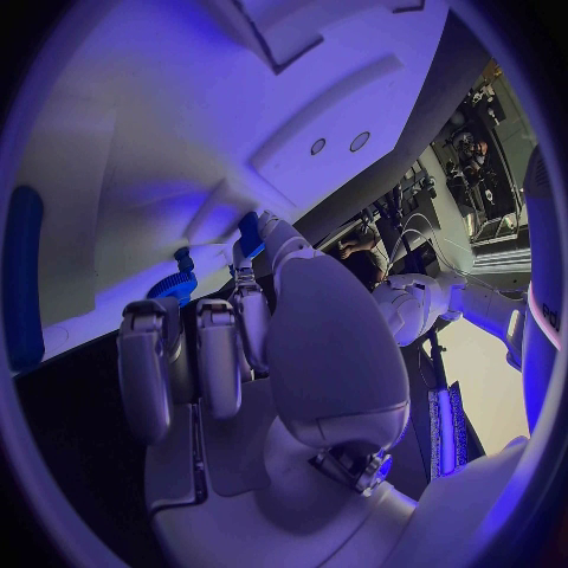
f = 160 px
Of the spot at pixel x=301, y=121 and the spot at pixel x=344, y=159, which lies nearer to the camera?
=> Looks like the spot at pixel x=301, y=121.
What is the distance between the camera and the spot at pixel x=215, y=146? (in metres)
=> Maybe 0.064 metres.
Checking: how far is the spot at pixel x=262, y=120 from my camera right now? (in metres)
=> It's about 0.065 metres away.
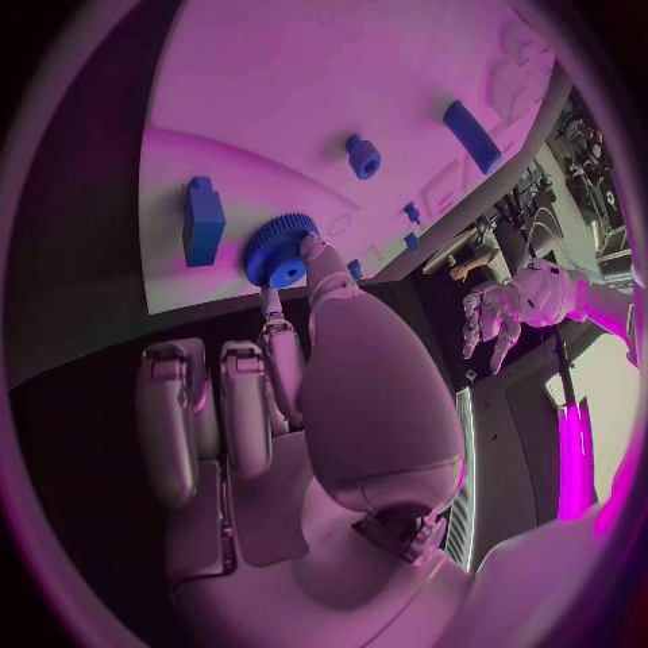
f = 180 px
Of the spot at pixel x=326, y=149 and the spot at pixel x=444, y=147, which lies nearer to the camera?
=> Looks like the spot at pixel x=326, y=149.
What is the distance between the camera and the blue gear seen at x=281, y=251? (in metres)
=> Maybe 0.111 metres.
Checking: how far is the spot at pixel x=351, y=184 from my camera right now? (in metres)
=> It's about 0.096 metres away.
